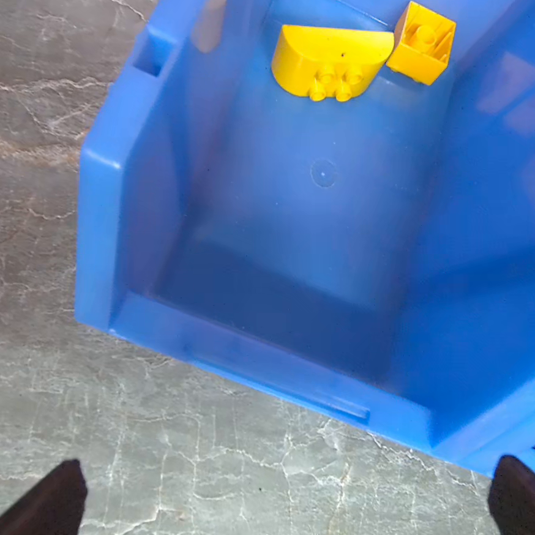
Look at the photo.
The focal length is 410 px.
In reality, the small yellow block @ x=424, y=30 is 36 mm wide.
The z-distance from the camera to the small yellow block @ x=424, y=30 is 247 mm.
